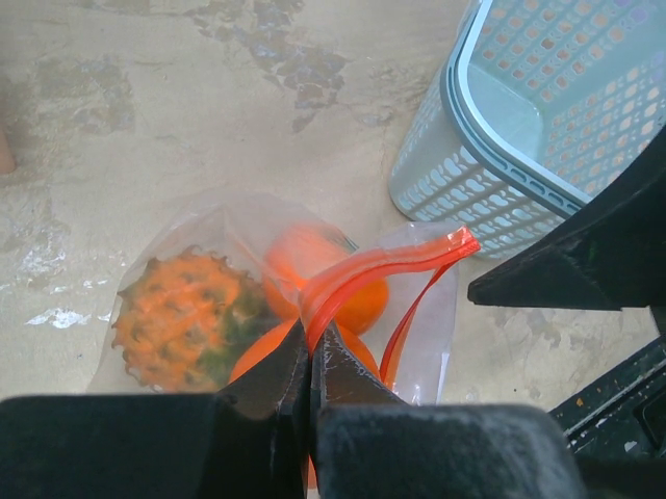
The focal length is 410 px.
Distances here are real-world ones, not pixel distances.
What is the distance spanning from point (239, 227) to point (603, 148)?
358 millimetres

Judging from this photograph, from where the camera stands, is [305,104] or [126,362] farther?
[305,104]

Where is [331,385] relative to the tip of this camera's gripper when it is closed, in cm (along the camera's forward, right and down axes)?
(-6.6, 0.7, 0.2)

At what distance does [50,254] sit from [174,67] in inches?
8.21

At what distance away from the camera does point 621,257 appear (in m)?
0.162

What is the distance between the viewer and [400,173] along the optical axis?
0.380 m

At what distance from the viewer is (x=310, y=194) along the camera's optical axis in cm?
39.7

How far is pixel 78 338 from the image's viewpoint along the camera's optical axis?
1.016 feet

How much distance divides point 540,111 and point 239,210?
15.45 inches

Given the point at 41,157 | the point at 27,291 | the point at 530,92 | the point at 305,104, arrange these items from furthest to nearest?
the point at 530,92 > the point at 305,104 > the point at 41,157 > the point at 27,291

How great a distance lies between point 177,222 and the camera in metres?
0.350

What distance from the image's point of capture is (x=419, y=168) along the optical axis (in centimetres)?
33.9

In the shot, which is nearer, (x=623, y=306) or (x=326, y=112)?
(x=623, y=306)

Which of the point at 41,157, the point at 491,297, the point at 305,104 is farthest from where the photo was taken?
the point at 305,104

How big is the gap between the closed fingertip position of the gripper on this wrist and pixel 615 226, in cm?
12.0

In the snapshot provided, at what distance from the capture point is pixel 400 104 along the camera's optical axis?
1.500 ft

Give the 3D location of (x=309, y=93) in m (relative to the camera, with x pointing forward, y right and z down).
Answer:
(0.427, -0.031, -0.170)

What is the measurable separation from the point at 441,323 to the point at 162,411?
388 mm

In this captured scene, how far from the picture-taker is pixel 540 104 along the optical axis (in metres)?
0.497

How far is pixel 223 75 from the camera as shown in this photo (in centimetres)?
40.4

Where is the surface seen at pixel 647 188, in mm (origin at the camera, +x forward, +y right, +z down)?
(142, 110, -23)

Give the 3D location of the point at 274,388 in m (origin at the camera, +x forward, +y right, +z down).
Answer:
(0.080, -0.013, 0.027)

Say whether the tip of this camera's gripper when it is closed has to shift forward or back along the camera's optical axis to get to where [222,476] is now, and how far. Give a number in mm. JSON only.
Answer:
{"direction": "back", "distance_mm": 111}

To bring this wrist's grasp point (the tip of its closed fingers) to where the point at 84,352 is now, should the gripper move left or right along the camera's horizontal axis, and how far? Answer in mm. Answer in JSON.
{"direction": "left", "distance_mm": 187}

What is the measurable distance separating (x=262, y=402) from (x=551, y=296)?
160 millimetres

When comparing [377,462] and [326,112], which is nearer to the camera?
[377,462]

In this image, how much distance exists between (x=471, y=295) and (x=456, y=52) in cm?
17.4
